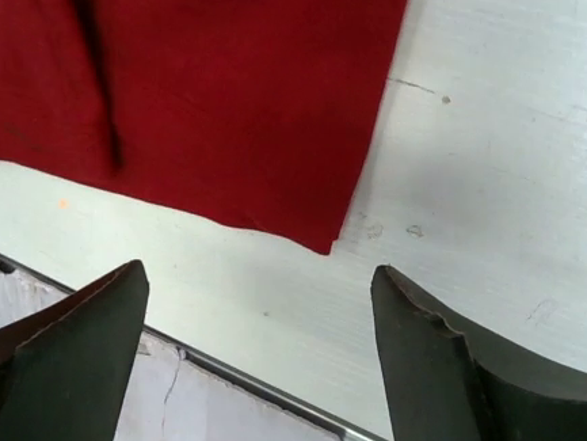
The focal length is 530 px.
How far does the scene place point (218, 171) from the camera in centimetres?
20.4

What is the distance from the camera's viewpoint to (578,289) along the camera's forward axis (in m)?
0.176

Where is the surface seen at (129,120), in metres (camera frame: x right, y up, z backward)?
(-0.066, 0.040, -0.210)

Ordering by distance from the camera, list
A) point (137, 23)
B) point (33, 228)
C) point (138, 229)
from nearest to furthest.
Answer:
point (137, 23), point (138, 229), point (33, 228)

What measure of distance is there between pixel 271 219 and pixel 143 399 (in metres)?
0.163

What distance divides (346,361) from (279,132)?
0.344 feet

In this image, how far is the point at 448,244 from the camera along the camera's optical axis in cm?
18.8

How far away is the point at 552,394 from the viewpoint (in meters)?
0.064

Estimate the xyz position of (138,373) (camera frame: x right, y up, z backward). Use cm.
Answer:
(-8.5, -8.5, -29.1)

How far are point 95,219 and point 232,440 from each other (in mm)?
138

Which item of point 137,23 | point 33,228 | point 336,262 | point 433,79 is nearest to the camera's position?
point 433,79

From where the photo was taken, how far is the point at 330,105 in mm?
178

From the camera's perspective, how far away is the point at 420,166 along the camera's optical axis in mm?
179

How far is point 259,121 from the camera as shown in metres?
0.189

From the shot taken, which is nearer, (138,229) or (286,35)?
(286,35)

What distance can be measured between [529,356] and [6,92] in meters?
0.232

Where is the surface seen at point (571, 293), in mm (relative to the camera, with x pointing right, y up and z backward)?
(93, -24, -178)

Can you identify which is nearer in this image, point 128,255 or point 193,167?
point 193,167

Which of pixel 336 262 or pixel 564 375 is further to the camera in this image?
pixel 336 262

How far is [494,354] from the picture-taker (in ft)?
0.284

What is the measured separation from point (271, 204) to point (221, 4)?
0.072 meters

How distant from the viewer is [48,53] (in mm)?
195
